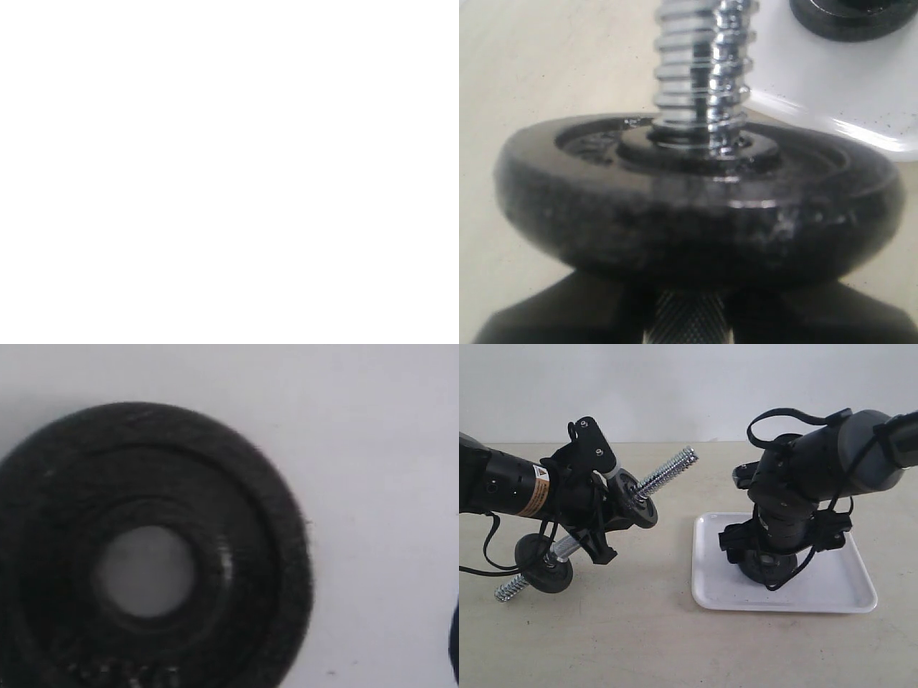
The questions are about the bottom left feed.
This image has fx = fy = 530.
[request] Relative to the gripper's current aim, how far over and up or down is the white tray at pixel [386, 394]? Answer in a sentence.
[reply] Slide 4.6 cm right and 3.4 cm up.
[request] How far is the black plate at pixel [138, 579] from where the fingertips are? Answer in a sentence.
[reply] It's 3.8 cm.
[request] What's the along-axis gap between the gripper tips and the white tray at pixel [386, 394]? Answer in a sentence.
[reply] That'd be 6.4 cm.
